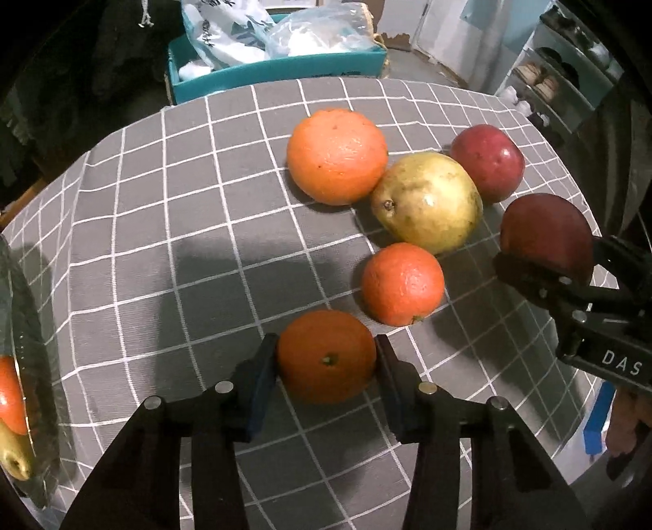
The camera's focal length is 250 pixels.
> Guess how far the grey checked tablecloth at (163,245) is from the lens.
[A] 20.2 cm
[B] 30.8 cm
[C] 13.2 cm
C
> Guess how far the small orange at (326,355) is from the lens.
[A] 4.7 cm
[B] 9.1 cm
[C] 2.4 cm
B
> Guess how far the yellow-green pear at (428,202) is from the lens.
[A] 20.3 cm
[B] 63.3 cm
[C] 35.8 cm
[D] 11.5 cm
D
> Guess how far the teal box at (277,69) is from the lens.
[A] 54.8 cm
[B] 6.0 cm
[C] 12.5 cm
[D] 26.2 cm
D
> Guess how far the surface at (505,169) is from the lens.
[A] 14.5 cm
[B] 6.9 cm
A
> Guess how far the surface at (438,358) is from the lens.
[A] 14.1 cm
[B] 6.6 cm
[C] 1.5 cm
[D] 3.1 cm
A
